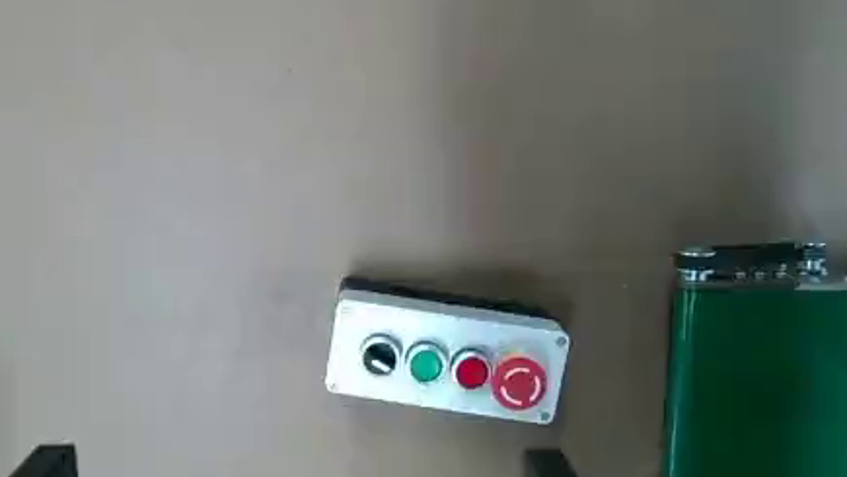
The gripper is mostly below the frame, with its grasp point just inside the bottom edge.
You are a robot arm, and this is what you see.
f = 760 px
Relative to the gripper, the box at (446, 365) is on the right.
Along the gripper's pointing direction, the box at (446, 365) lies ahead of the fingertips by 37.6cm.
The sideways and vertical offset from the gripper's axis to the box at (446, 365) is 7.4cm to the right and 10.5cm down.
